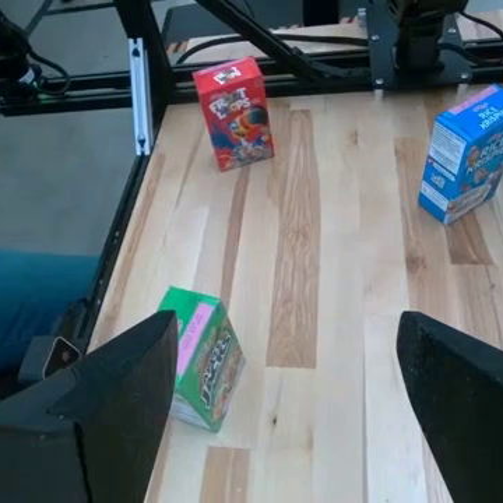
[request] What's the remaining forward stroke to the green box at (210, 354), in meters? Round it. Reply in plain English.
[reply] Along the tool axis, the green box at (210, 354) sits beyond the tool tip by 0.20 m.
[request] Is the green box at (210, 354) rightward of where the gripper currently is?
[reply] No
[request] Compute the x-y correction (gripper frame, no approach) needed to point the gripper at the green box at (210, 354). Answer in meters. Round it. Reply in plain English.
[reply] The alignment correction needed for the green box at (210, 354) in the gripper frame is 0.04 m to the left and 0.13 m down.
